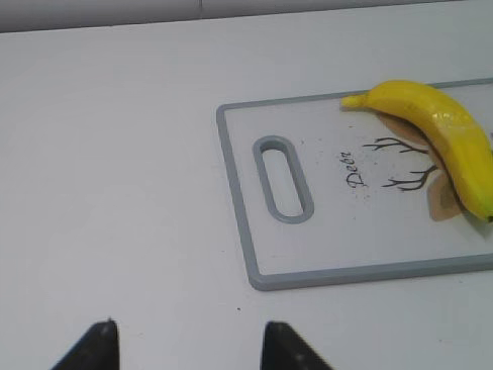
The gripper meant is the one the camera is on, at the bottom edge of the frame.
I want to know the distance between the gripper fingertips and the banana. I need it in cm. 40.7 cm
